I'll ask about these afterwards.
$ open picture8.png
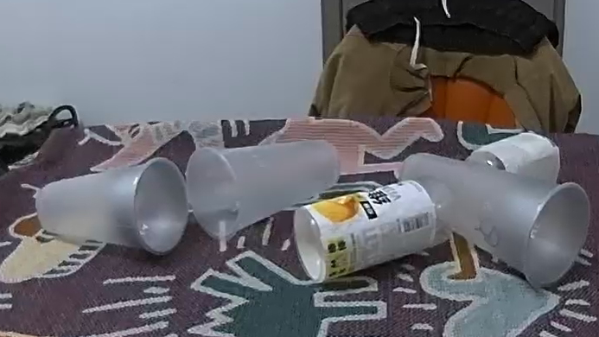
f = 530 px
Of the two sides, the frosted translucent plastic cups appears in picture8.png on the left.
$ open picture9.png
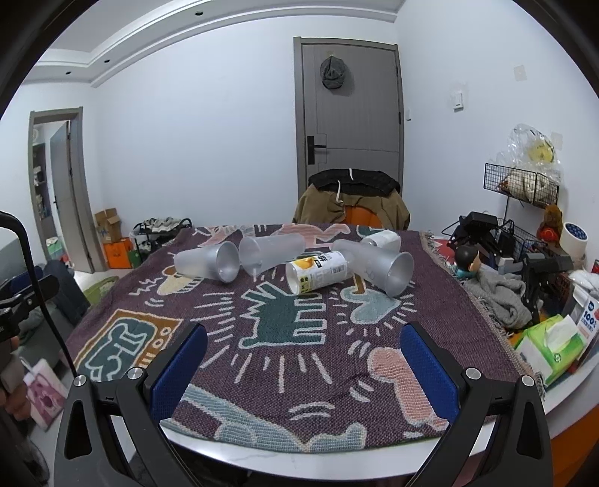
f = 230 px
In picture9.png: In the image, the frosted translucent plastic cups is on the left.
